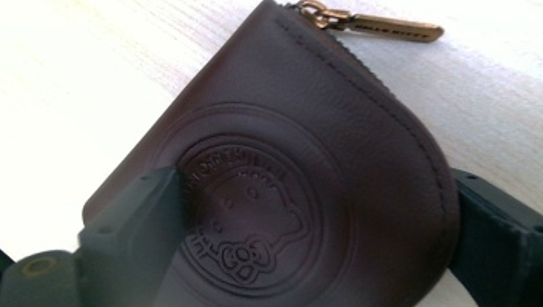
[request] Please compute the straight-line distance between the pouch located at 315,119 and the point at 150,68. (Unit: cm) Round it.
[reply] 7 cm
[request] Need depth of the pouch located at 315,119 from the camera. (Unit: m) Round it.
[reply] 0.08 m
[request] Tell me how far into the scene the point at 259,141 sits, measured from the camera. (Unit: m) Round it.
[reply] 0.09 m
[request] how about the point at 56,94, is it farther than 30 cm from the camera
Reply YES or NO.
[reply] NO
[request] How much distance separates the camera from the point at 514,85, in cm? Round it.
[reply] 9 cm
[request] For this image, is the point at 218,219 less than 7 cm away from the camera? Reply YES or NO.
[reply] NO
